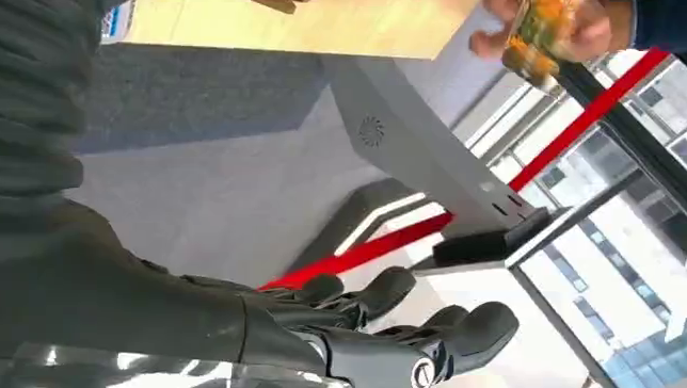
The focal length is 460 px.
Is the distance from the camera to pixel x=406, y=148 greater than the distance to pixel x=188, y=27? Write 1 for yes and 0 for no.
1
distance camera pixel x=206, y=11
35.6 cm
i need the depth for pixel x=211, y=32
37.6 cm
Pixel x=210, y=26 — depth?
37.0 cm
